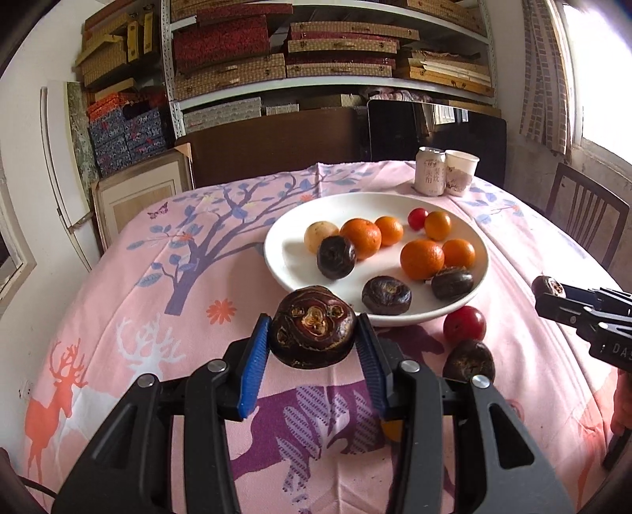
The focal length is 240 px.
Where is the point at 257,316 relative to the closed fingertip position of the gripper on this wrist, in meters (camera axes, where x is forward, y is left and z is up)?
(0.091, 0.052, -0.018)

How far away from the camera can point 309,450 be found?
12.4 centimetres

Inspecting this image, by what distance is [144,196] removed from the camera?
965 millimetres

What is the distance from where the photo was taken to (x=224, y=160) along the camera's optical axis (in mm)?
1030

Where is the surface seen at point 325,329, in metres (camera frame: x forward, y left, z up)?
(0.104, -0.006, -0.031)

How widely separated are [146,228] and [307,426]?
0.474 m

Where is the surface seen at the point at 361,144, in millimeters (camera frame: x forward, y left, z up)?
(1073, -238, 563)

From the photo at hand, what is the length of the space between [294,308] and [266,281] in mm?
155

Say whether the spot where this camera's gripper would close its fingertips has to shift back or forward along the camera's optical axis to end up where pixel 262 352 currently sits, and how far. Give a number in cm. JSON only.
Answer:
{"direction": "back", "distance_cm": 3.3}

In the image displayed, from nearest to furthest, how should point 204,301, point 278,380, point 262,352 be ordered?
1. point 262,352
2. point 278,380
3. point 204,301

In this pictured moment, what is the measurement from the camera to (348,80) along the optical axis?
0.934m

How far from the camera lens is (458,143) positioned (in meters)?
1.035

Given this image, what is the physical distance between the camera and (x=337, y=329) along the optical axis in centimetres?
10.5

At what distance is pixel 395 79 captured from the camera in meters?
0.942

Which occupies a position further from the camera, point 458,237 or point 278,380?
point 458,237

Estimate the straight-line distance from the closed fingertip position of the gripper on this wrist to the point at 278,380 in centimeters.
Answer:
7.4

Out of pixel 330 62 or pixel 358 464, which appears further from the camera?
pixel 330 62

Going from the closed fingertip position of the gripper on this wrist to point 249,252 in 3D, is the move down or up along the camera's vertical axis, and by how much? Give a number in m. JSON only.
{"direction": "up", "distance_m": 0.045}

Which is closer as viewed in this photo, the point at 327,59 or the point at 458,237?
the point at 458,237

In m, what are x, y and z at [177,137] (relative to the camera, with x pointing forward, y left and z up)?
(0.946, 0.663, 0.606)

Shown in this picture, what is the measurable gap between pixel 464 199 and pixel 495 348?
0.344 m

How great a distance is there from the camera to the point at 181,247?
0.339m

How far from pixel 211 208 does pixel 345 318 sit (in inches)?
16.50

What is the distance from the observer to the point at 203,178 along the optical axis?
3.420 feet

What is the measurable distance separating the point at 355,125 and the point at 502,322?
1.103 metres

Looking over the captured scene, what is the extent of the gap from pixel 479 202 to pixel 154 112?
141.4 cm

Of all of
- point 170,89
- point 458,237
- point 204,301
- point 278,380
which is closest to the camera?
point 278,380
